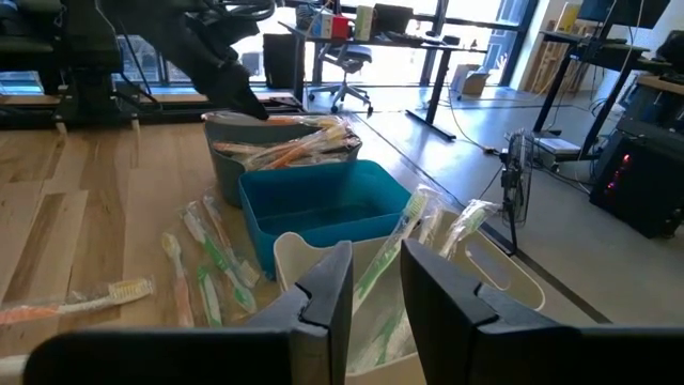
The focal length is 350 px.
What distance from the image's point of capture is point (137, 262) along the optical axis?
349mm

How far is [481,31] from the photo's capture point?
443.8cm

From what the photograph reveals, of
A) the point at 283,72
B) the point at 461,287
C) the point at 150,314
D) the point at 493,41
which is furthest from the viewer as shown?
the point at 493,41

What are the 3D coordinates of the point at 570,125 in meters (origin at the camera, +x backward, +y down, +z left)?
(-3.525, -0.683, -2.268)

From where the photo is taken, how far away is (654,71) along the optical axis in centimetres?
235.3

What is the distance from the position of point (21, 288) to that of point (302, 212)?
28.3 centimetres

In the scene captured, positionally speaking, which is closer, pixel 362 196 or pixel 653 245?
pixel 362 196

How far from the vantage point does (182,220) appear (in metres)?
0.414

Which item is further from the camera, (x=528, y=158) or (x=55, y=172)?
(x=528, y=158)

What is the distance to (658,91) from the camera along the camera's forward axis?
2366mm

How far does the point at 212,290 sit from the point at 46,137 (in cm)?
45.0

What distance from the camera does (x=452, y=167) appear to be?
103.82 inches

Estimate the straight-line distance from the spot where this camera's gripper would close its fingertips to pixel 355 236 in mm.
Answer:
237

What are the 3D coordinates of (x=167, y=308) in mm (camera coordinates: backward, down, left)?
(-307, 104, 162)

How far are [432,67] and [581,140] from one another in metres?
1.900

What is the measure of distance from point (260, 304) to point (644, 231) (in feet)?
8.853

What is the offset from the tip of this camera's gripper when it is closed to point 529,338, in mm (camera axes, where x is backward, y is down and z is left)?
(65, 0, -13)

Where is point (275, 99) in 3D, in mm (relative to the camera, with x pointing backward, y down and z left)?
(-785, -209, 167)

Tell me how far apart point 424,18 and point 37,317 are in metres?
4.285

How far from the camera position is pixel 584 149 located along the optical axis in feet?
9.220

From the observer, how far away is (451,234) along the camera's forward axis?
318 millimetres

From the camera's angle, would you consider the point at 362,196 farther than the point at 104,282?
Yes

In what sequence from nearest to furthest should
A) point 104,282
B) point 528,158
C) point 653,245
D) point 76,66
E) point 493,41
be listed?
point 104,282 < point 76,66 < point 528,158 < point 653,245 < point 493,41

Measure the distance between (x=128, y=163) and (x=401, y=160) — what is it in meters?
2.239

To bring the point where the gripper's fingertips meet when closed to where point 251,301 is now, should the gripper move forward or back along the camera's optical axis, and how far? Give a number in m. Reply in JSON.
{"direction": "forward", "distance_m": 0.203}

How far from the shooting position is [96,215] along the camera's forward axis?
402 millimetres

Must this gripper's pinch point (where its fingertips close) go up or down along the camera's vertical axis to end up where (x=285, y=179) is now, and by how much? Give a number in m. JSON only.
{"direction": "up", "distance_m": 0.035}
